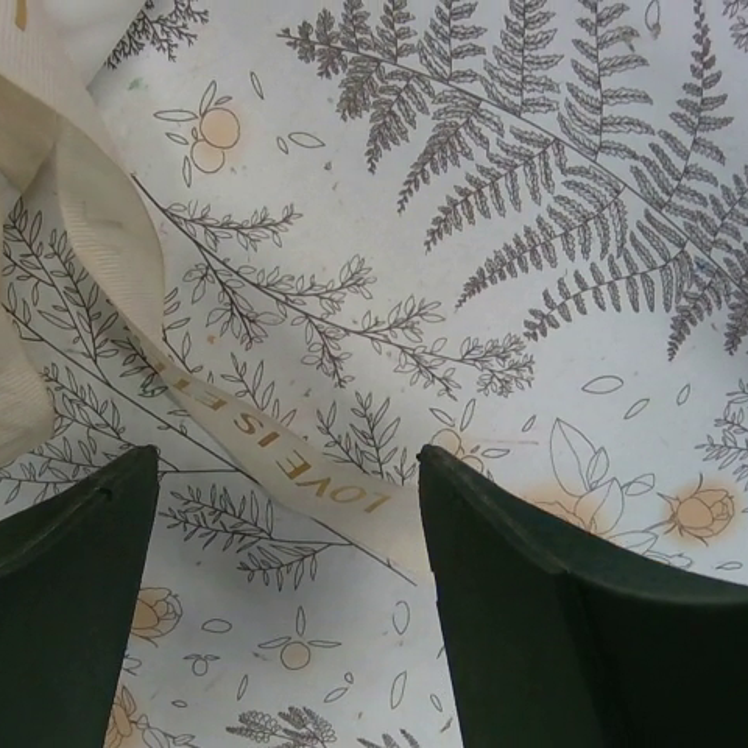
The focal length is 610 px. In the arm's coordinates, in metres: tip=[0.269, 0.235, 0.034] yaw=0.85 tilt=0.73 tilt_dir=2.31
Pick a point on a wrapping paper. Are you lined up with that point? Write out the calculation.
Wrapping paper: pixel (463, 237)
Spot straight below the gripper: (279, 439)
Gap right in the image ≈ 0.050 m
Gap up in the image ≈ 0.056 m
Image right, in the arm's axes = (cos(yaw), sin(yaw)) = (cos(0.85), sin(0.85)) = (0.660, 0.751)
Image up, in the arm's axes = (-sin(yaw), cos(yaw)) = (-0.751, 0.660)
Move = gap right · image right + gap up · image up = 0.050 · (0.660, 0.751) + 0.056 · (-0.751, 0.660) = (-0.009, 0.075) m
Target = tip + move = (0.269, 0.235) + (-0.009, 0.075) = (0.260, 0.310) m
Distance to move = √((-0.009)² + 0.075²) = 0.076 m
Lined up (within 0.02 m)? 0.076 ≥ 0.02, so no
